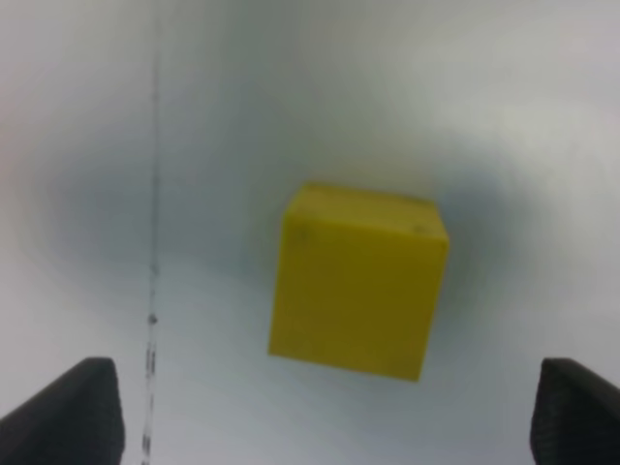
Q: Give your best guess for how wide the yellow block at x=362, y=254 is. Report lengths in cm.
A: About 4.3cm
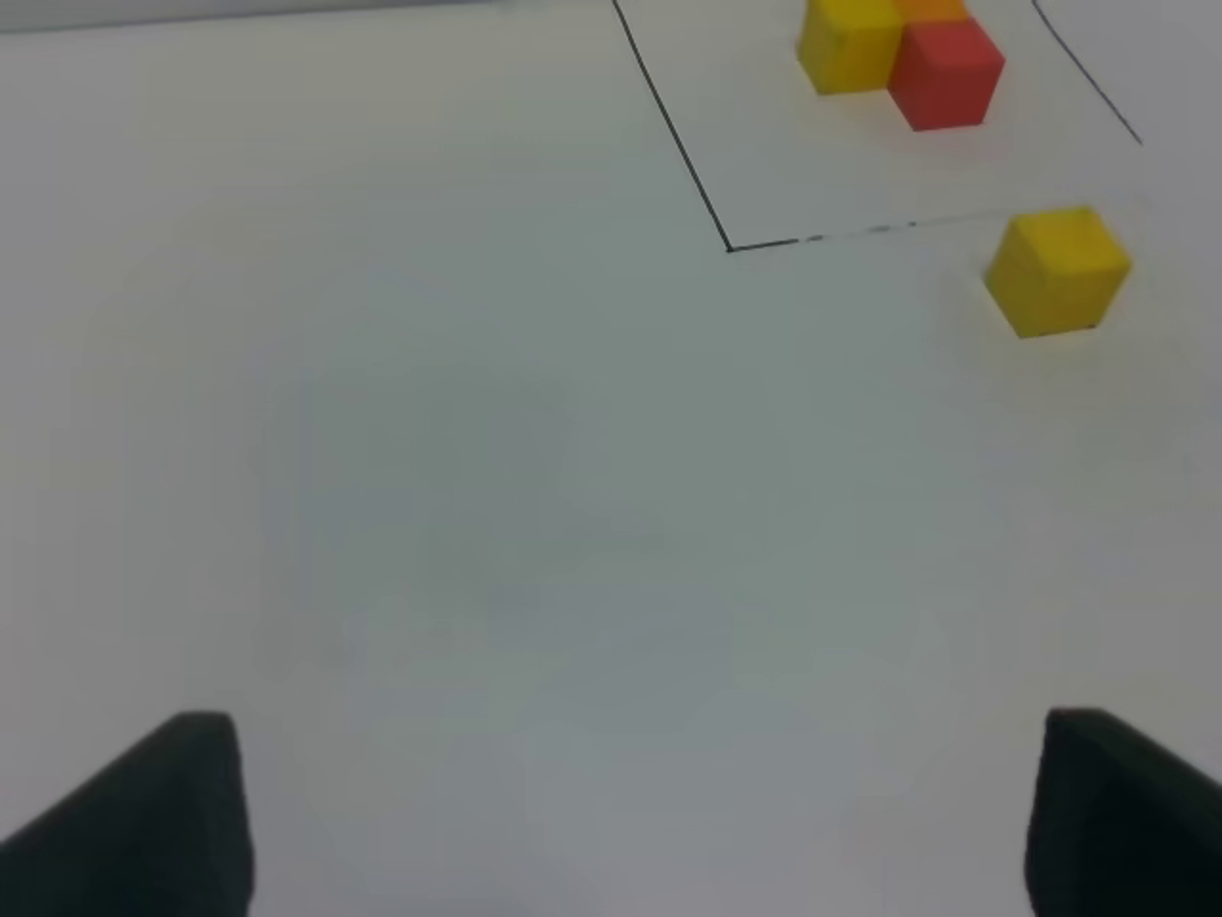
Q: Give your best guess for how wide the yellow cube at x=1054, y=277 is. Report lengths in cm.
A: About 6.2cm
